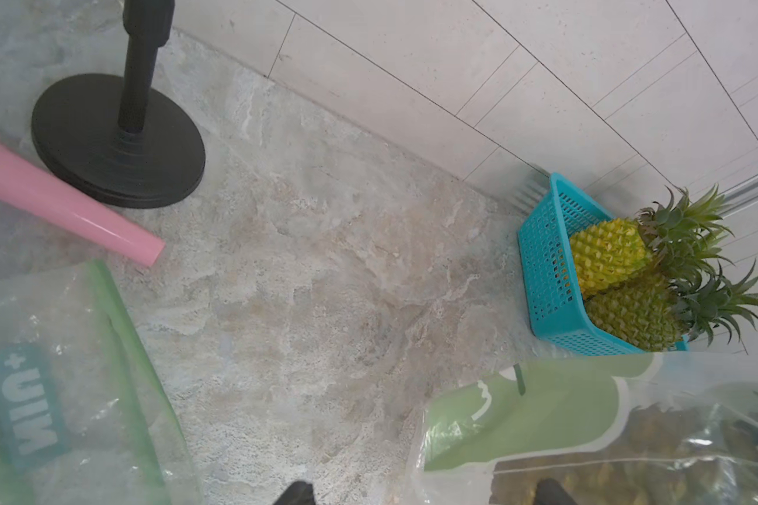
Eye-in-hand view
1. Where is the pink toy microphone @ (22, 177) relative to my fingertips, in my own frame?
Travel 10.1 inches left, 1.0 inches up and 7.3 inches forward.
